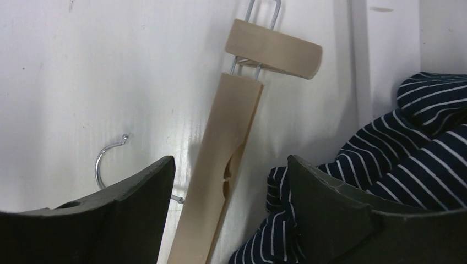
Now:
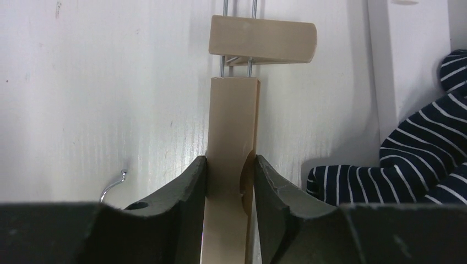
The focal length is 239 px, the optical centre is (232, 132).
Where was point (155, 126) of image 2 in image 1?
[157, 114]
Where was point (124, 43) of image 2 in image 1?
[131, 37]
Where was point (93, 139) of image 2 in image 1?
[101, 123]
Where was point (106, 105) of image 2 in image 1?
[113, 93]
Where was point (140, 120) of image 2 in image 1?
[144, 107]
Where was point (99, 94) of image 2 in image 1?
[108, 83]
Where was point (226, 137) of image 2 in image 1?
[220, 124]
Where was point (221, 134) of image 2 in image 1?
[216, 121]
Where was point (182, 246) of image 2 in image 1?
on the gripper
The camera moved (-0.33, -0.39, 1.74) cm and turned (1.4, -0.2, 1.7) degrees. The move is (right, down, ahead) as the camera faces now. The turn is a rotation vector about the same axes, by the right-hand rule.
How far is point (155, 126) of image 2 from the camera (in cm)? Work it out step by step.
Same point in image 1: (157, 114)
Lens distortion: small
Without the rotation = (157, 114) rotated by (-1.4, 0.2, -1.7) degrees = (158, 122)
Disparity in y = 122 - 126 = -4 px, too small to triangulate
Depth ≈ 15.8 cm
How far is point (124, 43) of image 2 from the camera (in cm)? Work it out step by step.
Same point in image 1: (131, 37)
Lens distortion: small
Without the rotation = (131, 37) rotated by (-1.4, 0.2, -1.7) degrees = (130, 47)
Disparity in x = 130 - 124 = 6 px, too small to triangulate
Depth ≈ 15.7 cm
